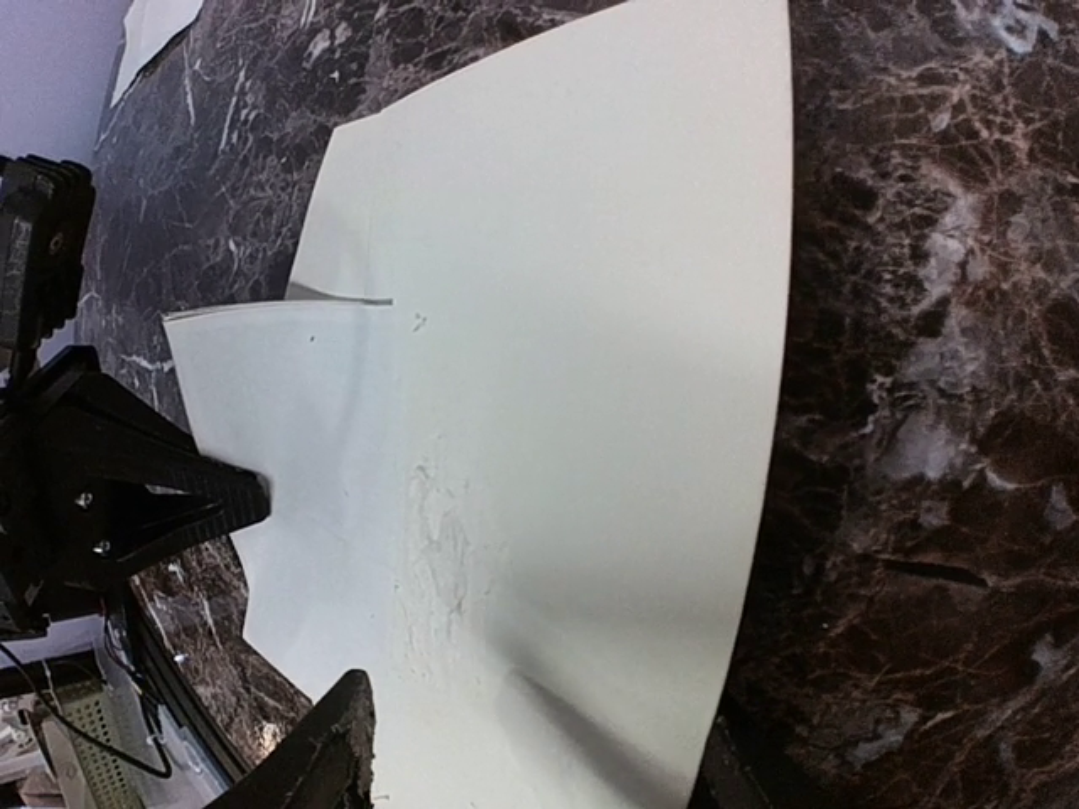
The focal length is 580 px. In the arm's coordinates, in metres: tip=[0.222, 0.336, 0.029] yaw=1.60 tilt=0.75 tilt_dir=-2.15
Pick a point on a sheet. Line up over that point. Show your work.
Sheet: at (508, 417)
Spot straight below the gripper: (579, 663)
Offset right in the image ≈ -0.018 m
Offset up in the image ≈ 0.049 m
Image right, in the arm's axes = (cos(yaw), sin(yaw)) = (cos(1.60), sin(1.60)) = (-0.029, 1.000)
Image up, in the arm's axes = (-sin(yaw), cos(yaw)) = (-1.000, -0.029)
Move = offset right * image right + offset up * image up = -0.018 * (-0.029, 1.000) + 0.049 * (-1.000, -0.029) = (-0.048, -0.019) m
Target = tip + move = (0.222, 0.336) + (-0.048, -0.019) = (0.174, 0.317) m
Distance to move = sqrt((-0.048)^2 + (-0.019)^2) = 0.052 m
Lined up to begin with (within 0.02 m)? 0.052 >= 0.02, so no
